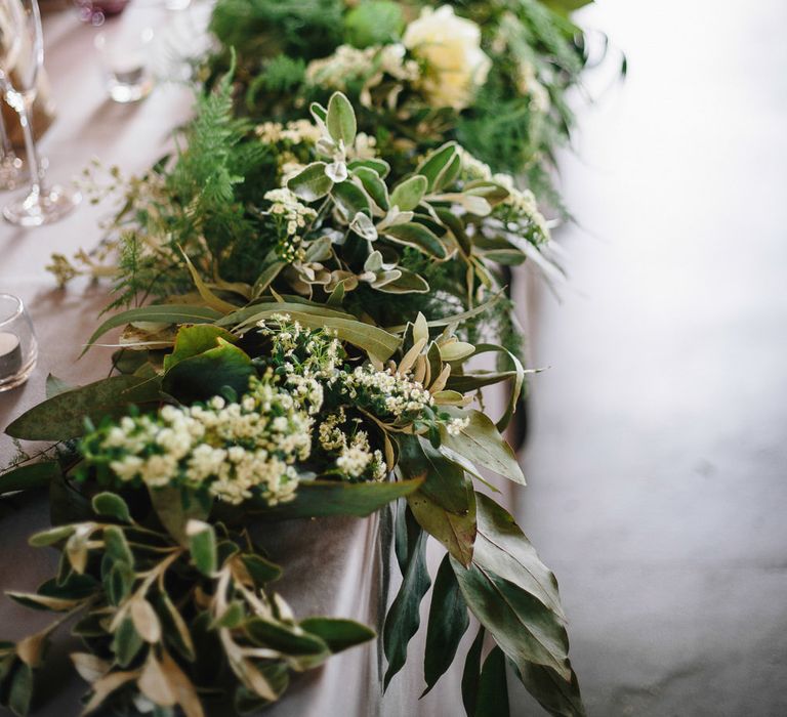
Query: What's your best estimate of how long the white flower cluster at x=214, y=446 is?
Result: approximately 117 mm
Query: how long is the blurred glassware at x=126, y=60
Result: approximately 80 mm
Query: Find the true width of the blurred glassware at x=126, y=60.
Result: approximately 51 mm
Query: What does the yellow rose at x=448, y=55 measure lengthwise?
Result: approximately 96 mm
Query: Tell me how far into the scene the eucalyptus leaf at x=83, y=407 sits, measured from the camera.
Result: approximately 752 mm
